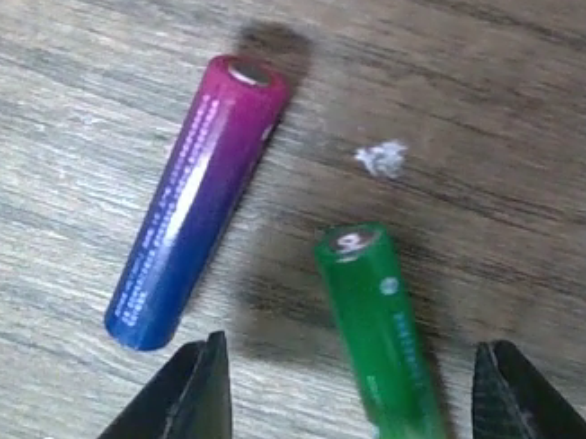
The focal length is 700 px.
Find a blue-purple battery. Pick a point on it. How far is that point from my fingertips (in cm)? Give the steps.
Where the fingertips would meet: pixel (380, 384), depth ≈ 9.5 cm
Blue-purple battery: pixel (241, 96), depth ≈ 8.5 cm
Ahead = object depth − fingertip depth = 8.5 − 9.5 = -1.0 cm
Right of the fingertips ≈ -1.7 cm
Down from the fingertips ≈ -3.9 cm
Straight-line distance = √(ahead² + right² + down²) = √((-1.0)² + (-1.7)² + (-3.9)²) = 4.4 cm
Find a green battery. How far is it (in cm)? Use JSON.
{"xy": [358, 265], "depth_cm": 9.2}
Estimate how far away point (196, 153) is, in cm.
8.7
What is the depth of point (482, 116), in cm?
9.0
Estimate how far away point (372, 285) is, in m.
0.09
